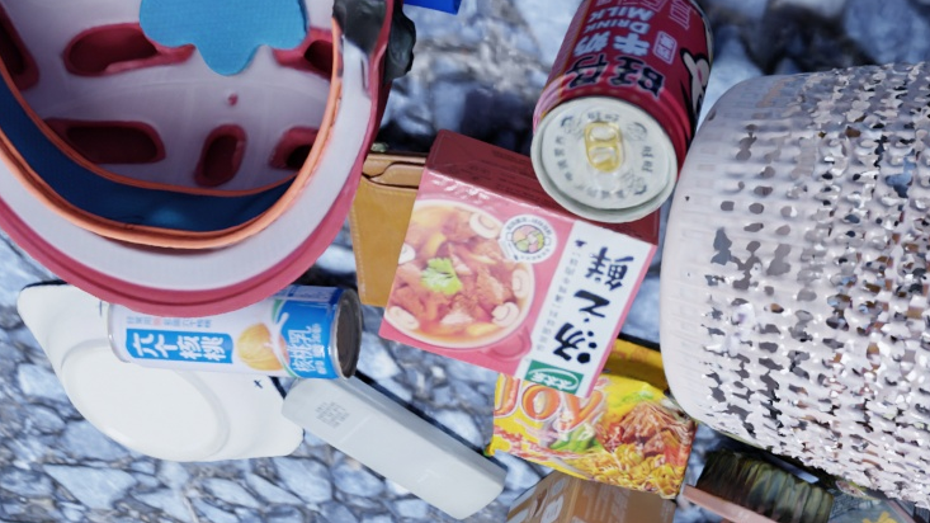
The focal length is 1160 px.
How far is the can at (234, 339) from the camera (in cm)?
67.4
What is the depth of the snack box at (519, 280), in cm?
57.8
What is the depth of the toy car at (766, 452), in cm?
62.6
